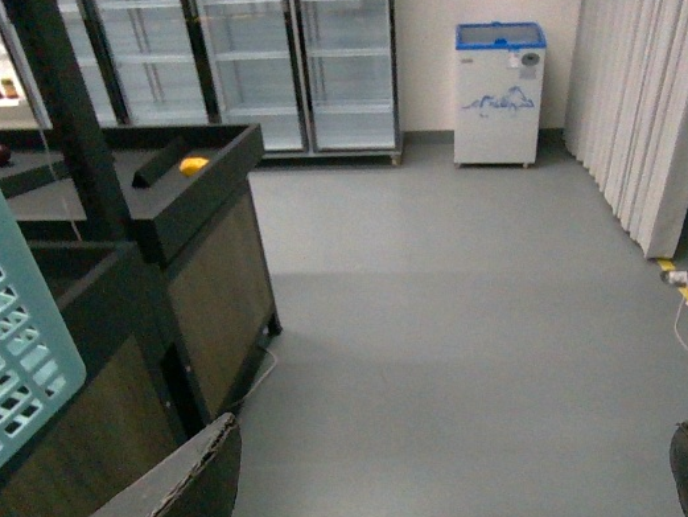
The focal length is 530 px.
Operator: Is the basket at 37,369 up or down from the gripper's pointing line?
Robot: down
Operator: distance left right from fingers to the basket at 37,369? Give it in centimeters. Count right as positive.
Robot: -25.7
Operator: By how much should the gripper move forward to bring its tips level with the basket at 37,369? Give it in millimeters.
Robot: 206
